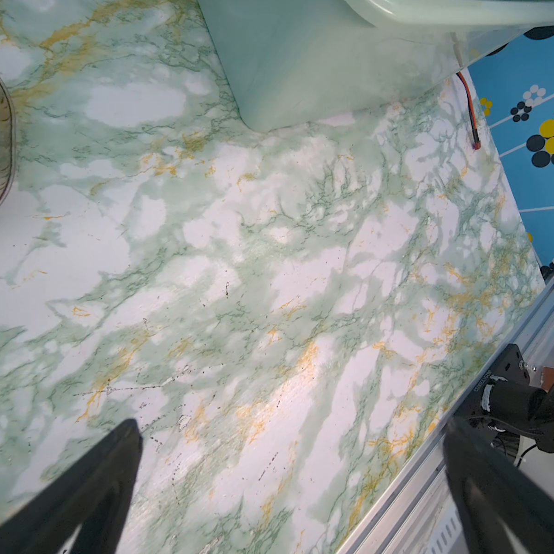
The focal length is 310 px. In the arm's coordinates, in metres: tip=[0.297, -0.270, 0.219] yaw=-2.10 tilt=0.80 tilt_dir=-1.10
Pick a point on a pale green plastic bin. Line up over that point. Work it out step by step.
Pale green plastic bin: at (316, 58)
Spot straight below the gripper: (172, 361)
Error right in the image ≈ 0.062 m
Error up in the image ≈ 0.204 m
Image right, in the arm's axes = (cos(yaw), sin(yaw)) = (cos(-2.10), sin(-2.10)) = (-0.505, -0.863)
Image up, in the arm's axes = (-sin(yaw), cos(yaw)) = (0.863, -0.505)
Move = error right × image right + error up × image up = 0.062 × (-0.505, -0.863) + 0.204 × (0.863, -0.505) = (0.145, -0.157) m
New position = tip + move = (0.297, -0.270) + (0.145, -0.157) = (0.442, -0.427) m
Length of the move = √(0.145² + (-0.157)²) = 0.214 m
Lined up before moving (within 0.02 m)? 0.214 ≥ 0.02, so no
